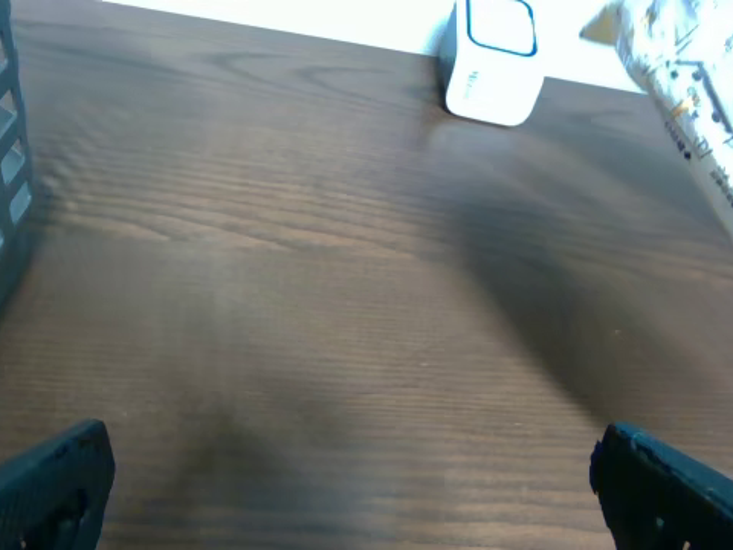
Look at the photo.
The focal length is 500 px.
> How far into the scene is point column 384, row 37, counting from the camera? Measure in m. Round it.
0.56
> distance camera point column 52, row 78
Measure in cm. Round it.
38
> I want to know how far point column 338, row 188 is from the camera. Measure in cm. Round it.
37
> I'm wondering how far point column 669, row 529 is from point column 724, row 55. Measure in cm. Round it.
17
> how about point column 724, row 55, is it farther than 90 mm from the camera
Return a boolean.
True
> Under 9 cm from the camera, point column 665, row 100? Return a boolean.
False
